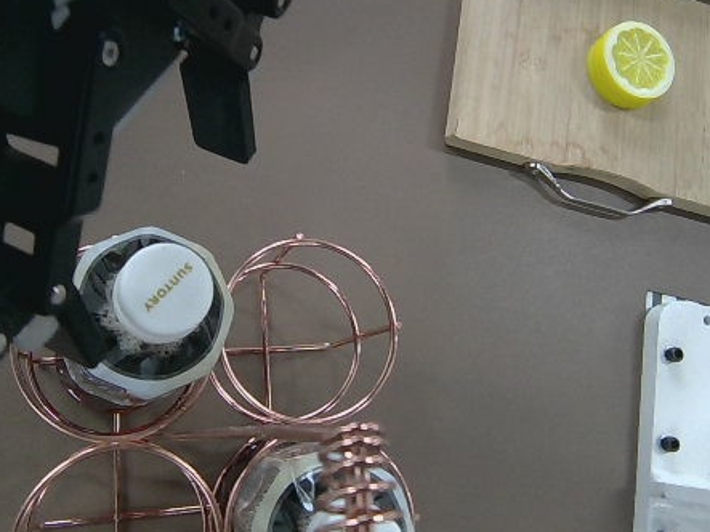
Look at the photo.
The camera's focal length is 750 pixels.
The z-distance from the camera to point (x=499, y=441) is 19 inches.
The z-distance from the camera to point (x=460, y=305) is 20 inches.
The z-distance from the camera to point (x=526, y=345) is 20 inches.
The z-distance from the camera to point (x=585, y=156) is 21 inches.
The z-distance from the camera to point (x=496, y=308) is 20 inches.
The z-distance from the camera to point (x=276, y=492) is 13 inches.
